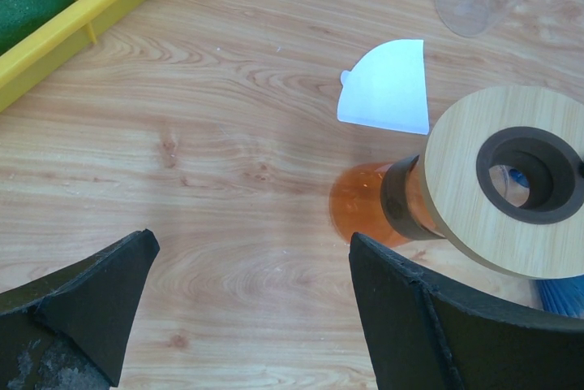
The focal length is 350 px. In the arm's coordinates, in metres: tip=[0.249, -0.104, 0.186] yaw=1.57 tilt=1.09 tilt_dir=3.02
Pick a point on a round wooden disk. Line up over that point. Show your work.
Round wooden disk: pixel (532, 251)
Spot straight below the gripper: (201, 252)
Offset right in the image ≈ 0.163 m
Offset up in the image ≈ -0.002 m
Image right, in the arm's axes = (cos(yaw), sin(yaw)) = (cos(1.57), sin(1.57)) = (0.001, 1.000)
Image up, in the arm's axes = (-sin(yaw), cos(yaw)) = (-1.000, 0.001)
Move = offset right · image right + offset up · image up = 0.163 · (0.001, 1.000) + (-0.002) · (-1.000, 0.001) = (0.002, 0.163) m
Target = tip + move = (0.249, -0.104) + (0.002, 0.163) = (0.251, 0.059) m
Length of the move = √(0.002² + 0.163²) = 0.163 m
Lined up already (within 0.02 m)? 0.163 ≥ 0.02, so no
